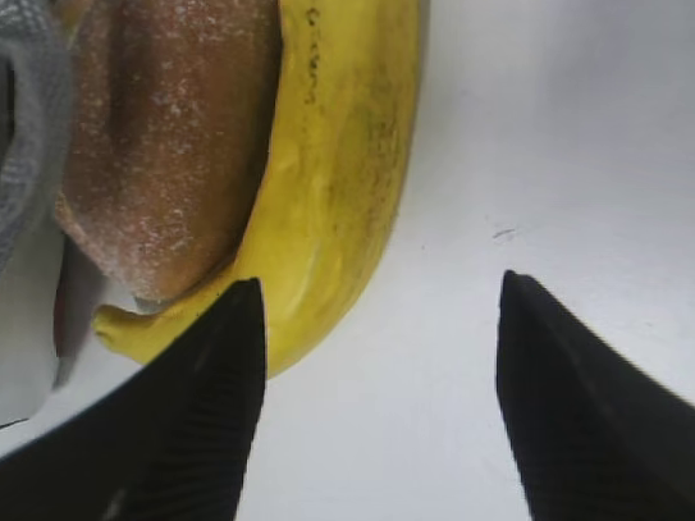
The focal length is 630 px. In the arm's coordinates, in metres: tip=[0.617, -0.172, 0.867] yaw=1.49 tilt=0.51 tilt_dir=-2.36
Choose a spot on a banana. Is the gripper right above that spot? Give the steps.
Banana: pixel (338, 137)
Spot straight below the gripper: (472, 250)
Offset right in the picture: about -0.026 m
Offset up in the picture: about 0.034 m
Picture right, in the arm's axes = (cos(yaw), sin(yaw)) = (cos(1.49), sin(1.49)) = (0.081, 0.997)
Picture up, in the arm's axes = (-sin(yaw), cos(yaw)) = (-0.997, 0.081)
Move = offset right * picture right + offset up * picture up = -0.026 * (0.081, 0.997) + 0.034 * (-0.997, 0.081) = (-0.036, -0.023) m
Goal = tip + move = (0.617, -0.172) + (-0.036, -0.023) = (0.581, -0.195) m
Length of the move = sqrt((-0.036)^2 + (-0.023)^2) = 0.043 m
Lined up (within 0.02 m)? 0.043 >= 0.02, so no
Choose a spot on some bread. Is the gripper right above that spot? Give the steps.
Bread: pixel (165, 97)
Spot straight below the gripper: (472, 250)
Offset right in the picture: about -0.062 m
Offset up in the picture: about 0.044 m
Picture right, in the arm's axes = (cos(yaw), sin(yaw)) = (cos(1.49), sin(1.49)) = (0.081, 0.997)
Picture up, in the arm's axes = (-sin(yaw), cos(yaw)) = (-0.997, 0.081)
Move = offset right * picture right + offset up * picture up = -0.062 * (0.081, 0.997) + 0.044 * (-0.997, 0.081) = (-0.049, -0.058) m
Goal = tip + move = (0.617, -0.172) + (-0.049, -0.058) = (0.568, -0.230) m
Length of the move = sqrt((-0.049)^2 + (-0.058)^2) = 0.076 m
Lined up (within 0.02 m)? 0.076 >= 0.02, so no
